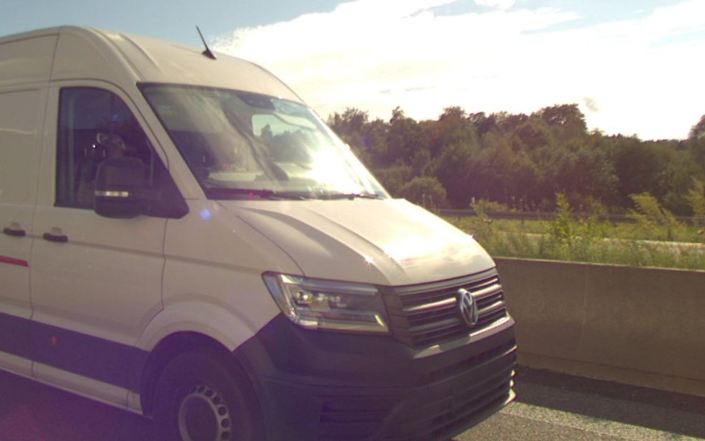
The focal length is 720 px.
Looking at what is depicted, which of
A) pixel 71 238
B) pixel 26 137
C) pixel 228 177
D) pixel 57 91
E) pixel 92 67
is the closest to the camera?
pixel 71 238

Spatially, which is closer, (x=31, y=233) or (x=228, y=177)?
(x=31, y=233)

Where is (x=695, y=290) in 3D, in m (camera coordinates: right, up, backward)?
(2.51, -0.49, -5.76)

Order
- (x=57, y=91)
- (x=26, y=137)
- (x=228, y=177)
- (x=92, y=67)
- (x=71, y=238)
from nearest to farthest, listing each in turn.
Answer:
1. (x=71, y=238)
2. (x=26, y=137)
3. (x=57, y=91)
4. (x=92, y=67)
5. (x=228, y=177)

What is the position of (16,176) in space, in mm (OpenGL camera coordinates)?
(-2067, 256, -4222)

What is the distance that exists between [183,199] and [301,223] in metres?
0.82

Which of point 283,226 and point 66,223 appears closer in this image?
point 66,223

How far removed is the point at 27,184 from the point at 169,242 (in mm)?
1138

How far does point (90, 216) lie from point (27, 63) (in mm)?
1647

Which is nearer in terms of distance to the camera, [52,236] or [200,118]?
[52,236]

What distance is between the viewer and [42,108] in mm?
4660

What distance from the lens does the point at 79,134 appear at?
483 cm

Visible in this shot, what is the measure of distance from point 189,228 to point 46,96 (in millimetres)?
1554

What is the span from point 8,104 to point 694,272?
5061mm

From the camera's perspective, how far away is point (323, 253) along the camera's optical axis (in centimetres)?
469

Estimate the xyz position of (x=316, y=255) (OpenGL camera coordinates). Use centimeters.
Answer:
(-24, -21, -458)

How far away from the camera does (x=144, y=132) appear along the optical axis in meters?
6.17

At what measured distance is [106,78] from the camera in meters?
5.32

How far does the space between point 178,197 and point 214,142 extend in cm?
128

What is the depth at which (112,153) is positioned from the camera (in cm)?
584

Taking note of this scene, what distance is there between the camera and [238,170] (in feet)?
18.3

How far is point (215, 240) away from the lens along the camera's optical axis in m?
4.06

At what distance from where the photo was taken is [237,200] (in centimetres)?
483
